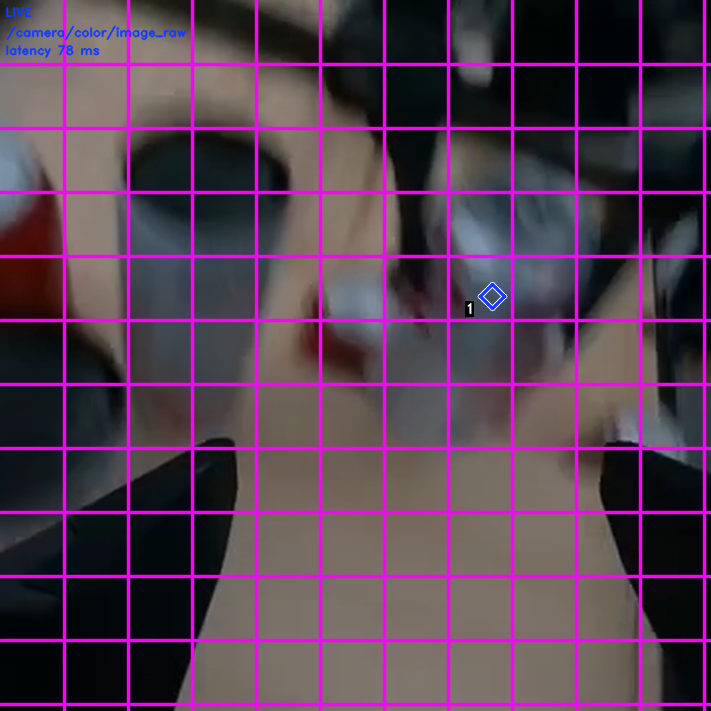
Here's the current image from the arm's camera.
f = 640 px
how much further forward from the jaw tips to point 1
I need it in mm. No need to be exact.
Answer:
Approximately 131 mm.
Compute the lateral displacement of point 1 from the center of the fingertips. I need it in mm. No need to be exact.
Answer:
35 mm to the right.
